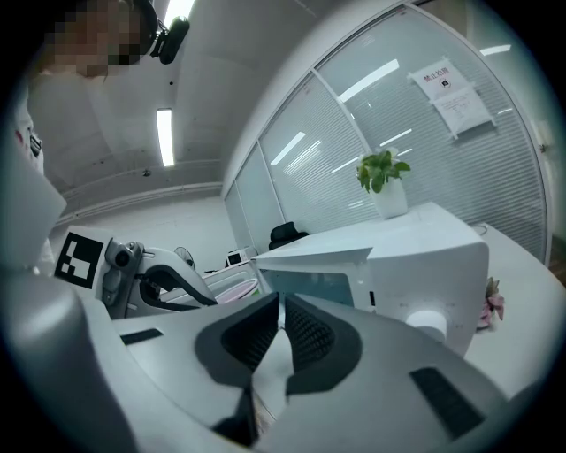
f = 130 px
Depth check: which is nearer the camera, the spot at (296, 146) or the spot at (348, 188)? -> The spot at (348, 188)
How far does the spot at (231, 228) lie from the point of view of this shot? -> About 10.6 ft
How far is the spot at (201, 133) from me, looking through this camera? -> About 7.1 ft
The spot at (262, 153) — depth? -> About 5.2 ft
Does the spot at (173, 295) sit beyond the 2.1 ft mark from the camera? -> No
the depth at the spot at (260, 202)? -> About 6.2 ft
